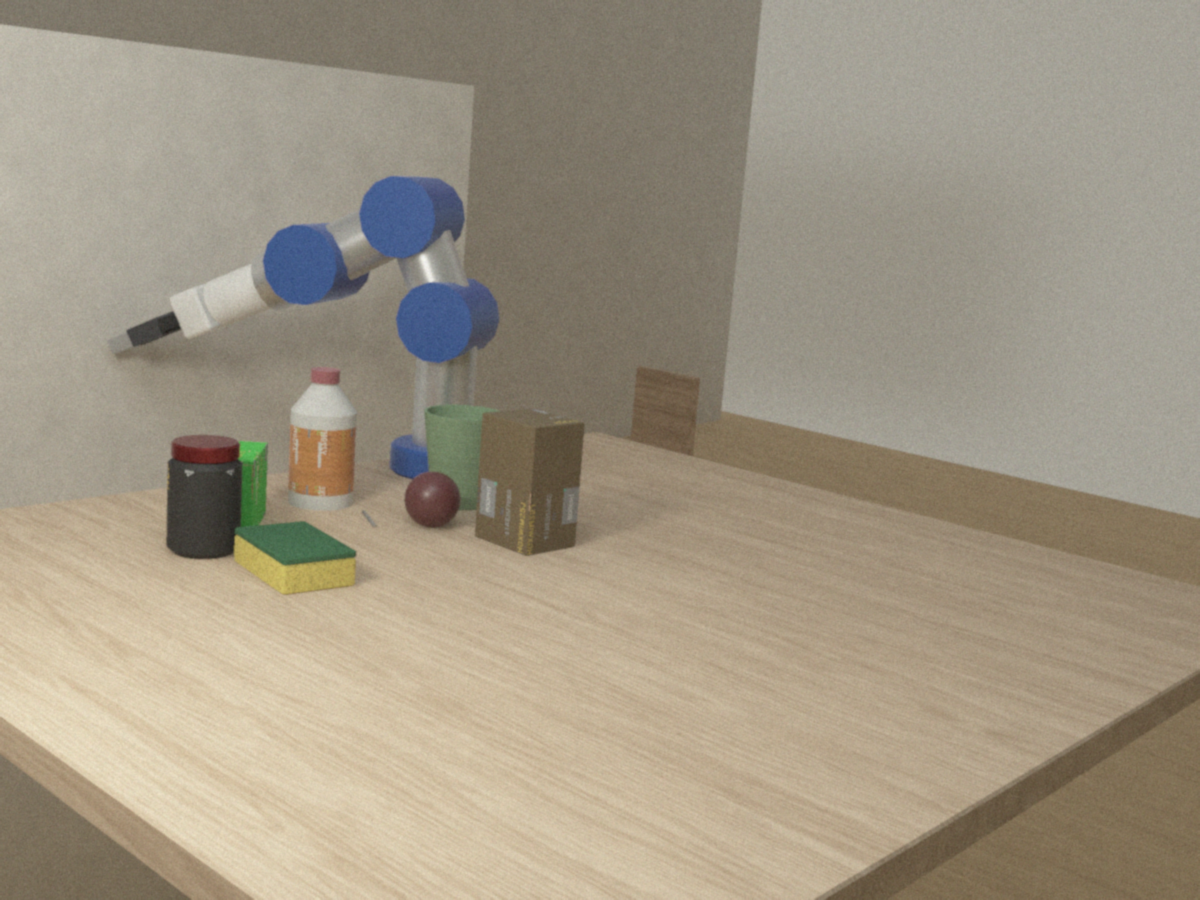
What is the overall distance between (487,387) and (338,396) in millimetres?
3754

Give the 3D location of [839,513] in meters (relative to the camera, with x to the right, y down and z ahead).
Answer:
(0.276, 0.073, 1.584)

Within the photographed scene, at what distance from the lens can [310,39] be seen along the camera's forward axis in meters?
4.21

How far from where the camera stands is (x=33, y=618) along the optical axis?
104.3 cm

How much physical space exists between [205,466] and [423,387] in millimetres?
414

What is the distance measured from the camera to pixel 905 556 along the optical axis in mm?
1422

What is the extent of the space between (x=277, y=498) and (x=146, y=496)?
5.17 inches

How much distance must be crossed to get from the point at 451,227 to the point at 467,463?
30.4 centimetres

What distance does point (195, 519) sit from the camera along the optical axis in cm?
120.6

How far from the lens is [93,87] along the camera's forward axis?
1.64 metres

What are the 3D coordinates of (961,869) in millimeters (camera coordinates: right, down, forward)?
(625, 725, 2372)

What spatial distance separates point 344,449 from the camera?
4.637ft

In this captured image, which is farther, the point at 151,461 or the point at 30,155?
the point at 151,461

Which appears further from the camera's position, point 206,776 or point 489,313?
point 489,313

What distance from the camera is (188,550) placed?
1212 millimetres

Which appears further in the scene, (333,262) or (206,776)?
(333,262)

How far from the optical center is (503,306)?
514.2 centimetres

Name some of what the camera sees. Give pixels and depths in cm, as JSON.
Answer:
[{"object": "ball", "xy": [432, 499], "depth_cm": 135.3}, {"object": "jar", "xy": [203, 496], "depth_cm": 120.2}]
